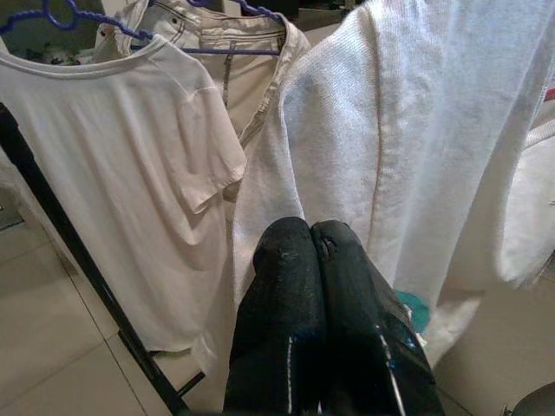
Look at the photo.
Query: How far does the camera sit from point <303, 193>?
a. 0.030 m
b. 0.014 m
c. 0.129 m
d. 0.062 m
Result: c
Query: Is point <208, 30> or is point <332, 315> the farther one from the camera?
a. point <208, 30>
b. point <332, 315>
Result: a
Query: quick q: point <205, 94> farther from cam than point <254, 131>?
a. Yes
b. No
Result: b
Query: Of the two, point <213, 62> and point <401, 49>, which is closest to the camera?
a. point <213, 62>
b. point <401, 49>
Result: b
